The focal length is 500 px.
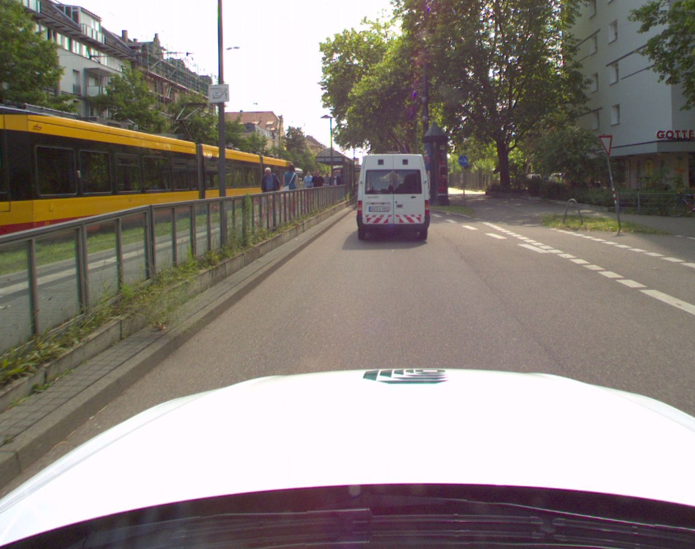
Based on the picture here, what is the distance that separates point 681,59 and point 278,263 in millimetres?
21864

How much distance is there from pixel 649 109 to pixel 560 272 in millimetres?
24601

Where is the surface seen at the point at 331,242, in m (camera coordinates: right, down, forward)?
(-0.39, -0.84, 13.38)

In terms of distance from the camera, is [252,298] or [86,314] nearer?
[86,314]

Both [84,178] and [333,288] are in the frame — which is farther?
[84,178]

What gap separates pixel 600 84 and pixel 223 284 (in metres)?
35.3

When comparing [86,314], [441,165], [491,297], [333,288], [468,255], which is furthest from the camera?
[441,165]

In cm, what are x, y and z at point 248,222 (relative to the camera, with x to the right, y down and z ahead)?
(-175, -94, 926)

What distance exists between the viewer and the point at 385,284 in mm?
7779

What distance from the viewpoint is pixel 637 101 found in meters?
27.7

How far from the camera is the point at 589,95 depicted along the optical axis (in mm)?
34497

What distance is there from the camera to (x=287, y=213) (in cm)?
1277

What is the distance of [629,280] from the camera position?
24.8 ft

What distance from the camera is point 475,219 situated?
68.3 feet

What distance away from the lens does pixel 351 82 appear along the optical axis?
157 feet

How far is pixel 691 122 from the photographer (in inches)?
949

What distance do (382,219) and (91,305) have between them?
8.77 metres

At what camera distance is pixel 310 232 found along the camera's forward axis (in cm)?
1512

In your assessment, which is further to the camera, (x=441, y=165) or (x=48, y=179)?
(x=441, y=165)

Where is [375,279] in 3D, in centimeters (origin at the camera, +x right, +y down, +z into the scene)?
(48, 6, 822)

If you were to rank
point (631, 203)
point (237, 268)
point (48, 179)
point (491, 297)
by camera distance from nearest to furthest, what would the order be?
point (491, 297), point (237, 268), point (48, 179), point (631, 203)

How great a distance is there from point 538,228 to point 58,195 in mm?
14138

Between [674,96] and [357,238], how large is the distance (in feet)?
70.3
